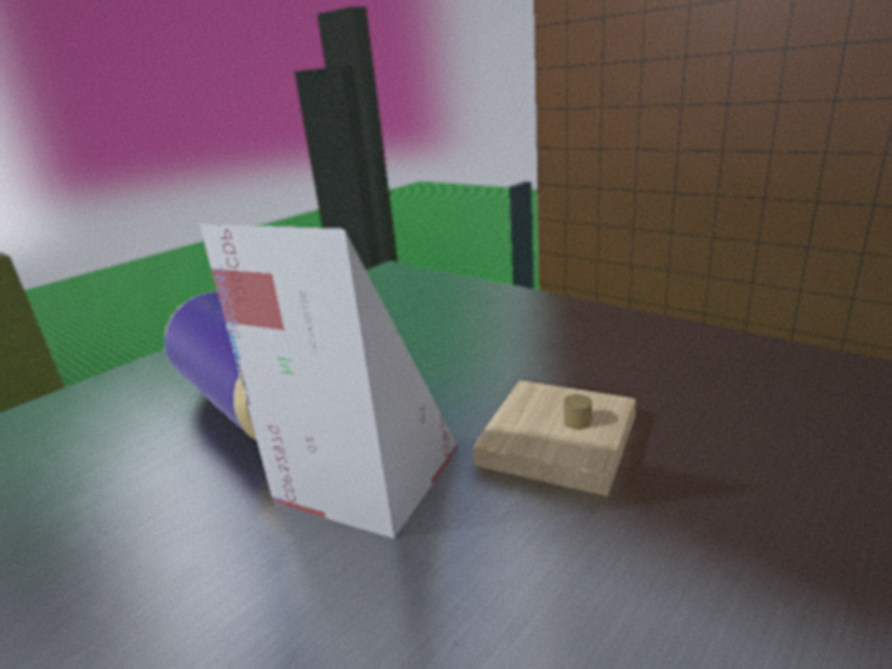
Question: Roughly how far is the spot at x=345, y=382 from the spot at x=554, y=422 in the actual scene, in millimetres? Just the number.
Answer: 130

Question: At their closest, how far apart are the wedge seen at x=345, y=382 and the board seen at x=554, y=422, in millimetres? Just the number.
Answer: 14

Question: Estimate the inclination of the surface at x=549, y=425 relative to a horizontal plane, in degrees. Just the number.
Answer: 0

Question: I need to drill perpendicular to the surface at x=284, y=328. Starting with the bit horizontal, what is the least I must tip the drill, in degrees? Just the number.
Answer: 0

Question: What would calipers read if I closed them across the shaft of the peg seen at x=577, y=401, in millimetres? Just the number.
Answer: 15

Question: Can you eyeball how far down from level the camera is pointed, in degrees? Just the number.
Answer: 25

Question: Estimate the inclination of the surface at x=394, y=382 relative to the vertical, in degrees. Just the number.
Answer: 0

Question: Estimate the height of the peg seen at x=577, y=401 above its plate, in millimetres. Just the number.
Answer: 13

